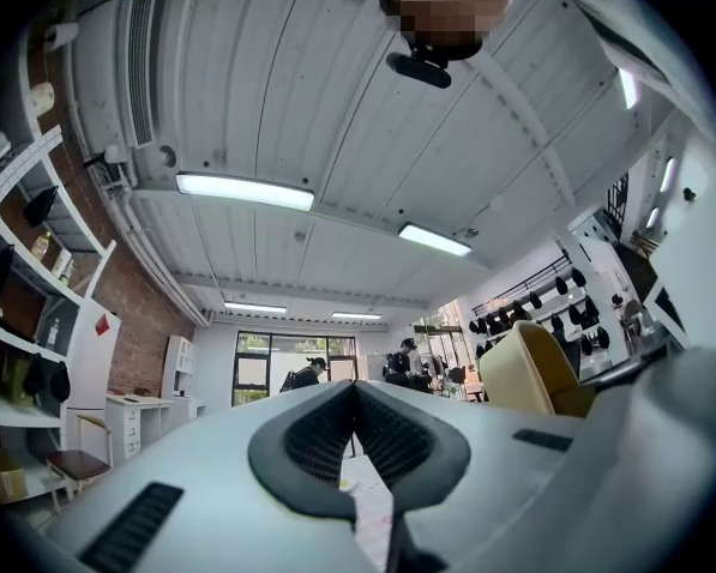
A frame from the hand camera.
For the spot at pixel (420, 313) and the spot at pixel (362, 154), whose distance to the camera is larger?
In terms of distance to the camera, between the spot at pixel (420, 313) and the spot at pixel (362, 154) the larger belongs to the spot at pixel (420, 313).

Between the spot at pixel (289, 293) and the spot at pixel (403, 162), what's closest to the camera?
In this photo, of the spot at pixel (289, 293) and the spot at pixel (403, 162), the one closer to the camera is the spot at pixel (403, 162).

Depth estimate for the spot at pixel (366, 354), please.
The spot at pixel (366, 354) lies at roughly 5.4 m from the camera.

Depth to the spot at pixel (202, 324), please.
Relative to the camera, the spot at pixel (202, 324) sits at a depth of 3.7 m.

Depth of the spot at pixel (212, 175) from the viewer?
The z-distance from the camera to the spot at pixel (212, 175) is 1.1 m.

